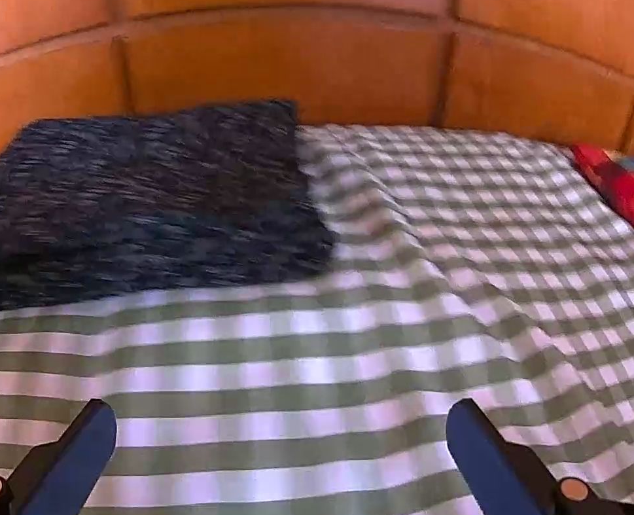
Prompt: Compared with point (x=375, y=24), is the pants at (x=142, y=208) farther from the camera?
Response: no

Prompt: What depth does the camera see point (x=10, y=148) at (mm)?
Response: Roughly 300mm.

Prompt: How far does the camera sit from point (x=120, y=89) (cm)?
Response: Somewhere near 42.5cm.

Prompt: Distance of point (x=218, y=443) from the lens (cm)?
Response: 15.6cm from the camera.

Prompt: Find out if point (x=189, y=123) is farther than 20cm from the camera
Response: yes

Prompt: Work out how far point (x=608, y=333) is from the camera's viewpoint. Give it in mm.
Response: It's roughly 228mm from the lens.

